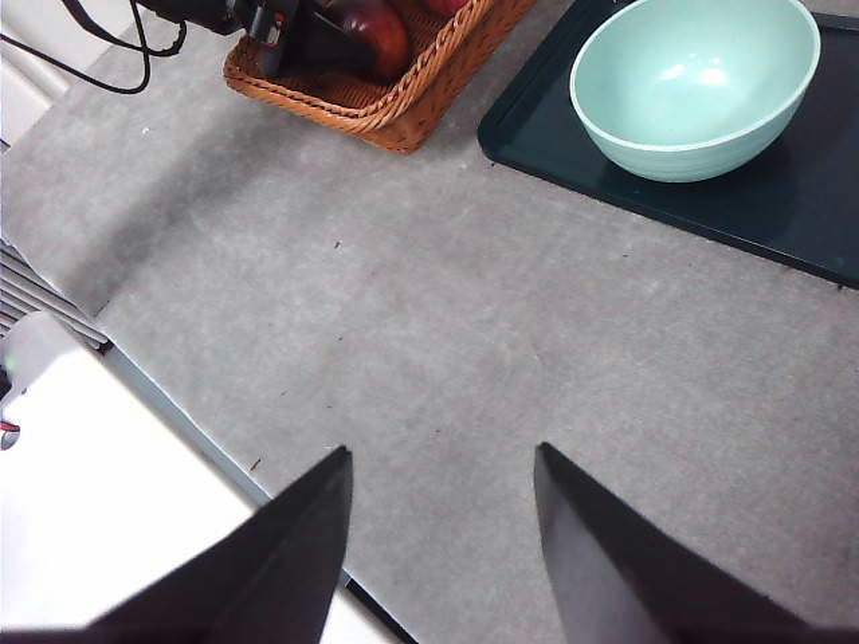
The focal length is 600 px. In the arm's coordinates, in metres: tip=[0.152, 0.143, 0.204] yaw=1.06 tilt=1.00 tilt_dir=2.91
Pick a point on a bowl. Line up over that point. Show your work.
Bowl: at (685, 86)
Spot straight below the gripper: (604, 596)
Offset right in the image ≈ 0.091 m
Offset up in the image ≈ 0.276 m
Image right, in the arm's axes = (cos(yaw), sin(yaw)) = (cos(1.06), sin(1.06)) = (0.489, 0.872)
Image up, in the arm's axes = (-sin(yaw), cos(yaw)) = (-0.872, 0.489)
Move = offset right · image right + offset up · image up = 0.091 · (0.489, 0.872) + 0.276 · (-0.872, 0.489) = (-0.196, 0.214) m
Target = tip + move = (0.152, 0.143) + (-0.196, 0.214) = (-0.044, 0.357) m
Length of the move = √((-0.196)² + 0.214²) = 0.290 m
Lined up already (within 0.02 m)? 0.290 ≥ 0.02, so no
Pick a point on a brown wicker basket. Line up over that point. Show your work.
Brown wicker basket: at (397, 114)
Spot straight below the gripper: (604, 596)
Offset right in the image ≈ -0.077 m
Offset up in the image ≈ 0.271 m
Image right, in the arm's axes = (cos(yaw), sin(yaw)) = (cos(1.06), sin(1.06)) = (0.489, 0.872)
Image up, in the arm's axes = (-sin(yaw), cos(yaw)) = (-0.872, 0.489)
Move = offset right · image right + offset up · image up = -0.077 · (0.489, 0.872) + 0.271 · (-0.872, 0.489) = (-0.274, 0.065) m
Target = tip + move = (0.152, 0.143) + (-0.274, 0.065) = (-0.122, 0.208) m
Length of the move = √((-0.274)² + 0.065²) = 0.282 m
Lined up already (within 0.02 m)? 0.282 ≥ 0.02, so no
